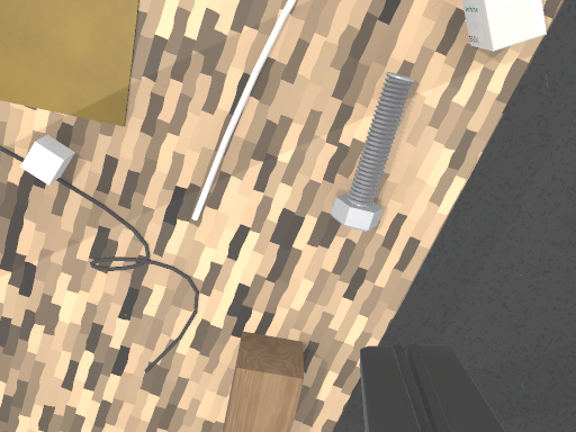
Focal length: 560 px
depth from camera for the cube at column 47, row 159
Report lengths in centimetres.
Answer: 39.6 centimeters
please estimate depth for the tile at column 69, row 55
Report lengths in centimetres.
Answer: 39.1 centimeters
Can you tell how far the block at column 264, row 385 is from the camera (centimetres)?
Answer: 43.1 centimeters
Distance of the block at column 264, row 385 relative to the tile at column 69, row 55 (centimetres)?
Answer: 28.0 centimeters
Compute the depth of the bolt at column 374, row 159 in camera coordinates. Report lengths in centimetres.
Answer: 39.3 centimeters
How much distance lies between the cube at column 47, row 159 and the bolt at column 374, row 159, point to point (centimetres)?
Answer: 23.0 centimeters
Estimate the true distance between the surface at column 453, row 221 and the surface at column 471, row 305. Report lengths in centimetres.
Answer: 24.0 centimeters
